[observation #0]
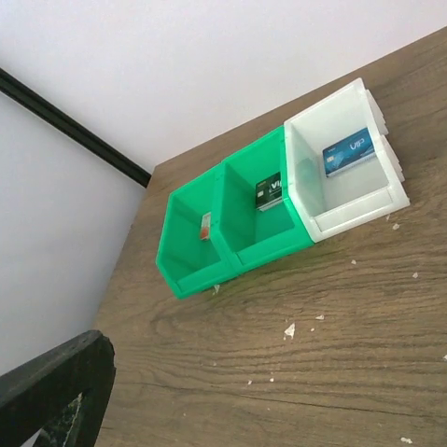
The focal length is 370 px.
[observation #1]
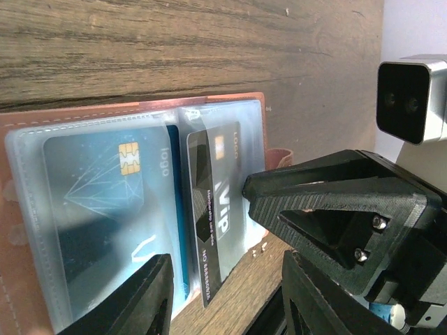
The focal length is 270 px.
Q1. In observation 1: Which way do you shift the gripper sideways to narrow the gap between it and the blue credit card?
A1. left

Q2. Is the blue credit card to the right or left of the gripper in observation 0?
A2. right

